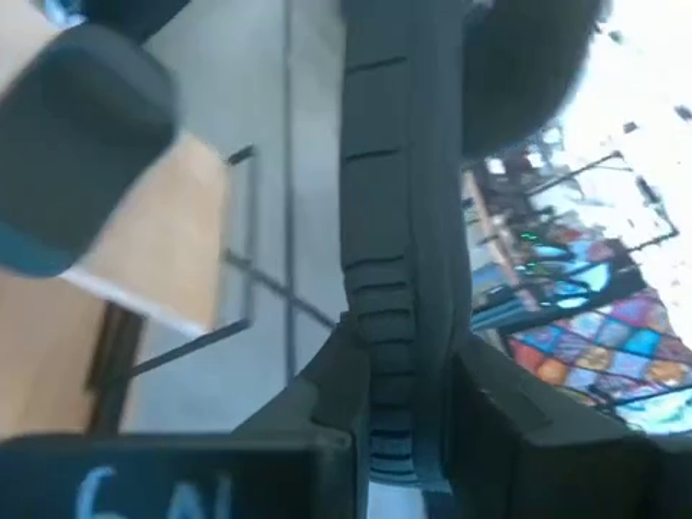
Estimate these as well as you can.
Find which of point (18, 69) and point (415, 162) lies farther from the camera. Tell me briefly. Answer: Point (18, 69) is further.
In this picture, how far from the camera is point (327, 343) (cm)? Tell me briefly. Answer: Maybe 8.5 cm.
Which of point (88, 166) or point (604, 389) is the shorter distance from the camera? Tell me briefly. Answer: Point (88, 166), it seems.
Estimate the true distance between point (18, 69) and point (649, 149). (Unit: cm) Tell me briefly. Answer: Best guess: 406.1 cm.
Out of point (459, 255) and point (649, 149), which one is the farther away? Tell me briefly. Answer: My answer is point (649, 149).
